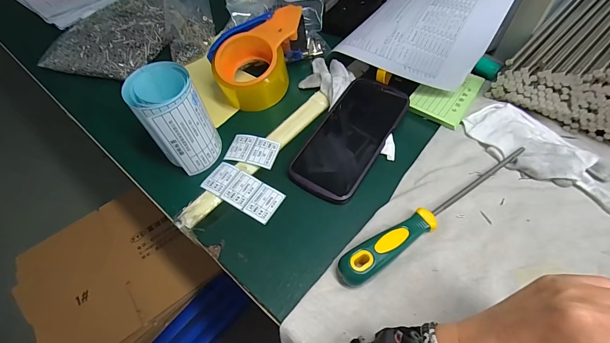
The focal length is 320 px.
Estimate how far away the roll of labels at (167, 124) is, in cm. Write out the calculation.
Edges: (141, 66), (214, 163)
True span: about 13.7 cm
Span in the image = sqrt((214 - 141)^2 + (163 - 66)^2) = 121 px
Depth = focal length * true span / span in the image = 320 * 13.7 / 121 = 36.2 cm
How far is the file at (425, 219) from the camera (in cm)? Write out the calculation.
Edges: (336, 274), (525, 149)
True span: about 22.6 cm
Span in the image = sqrt((525 - 336)^2 + (274 - 149)^2) = 227 px
Depth = focal length * true span / span in the image = 320 * 22.6 / 227 = 31.9 cm
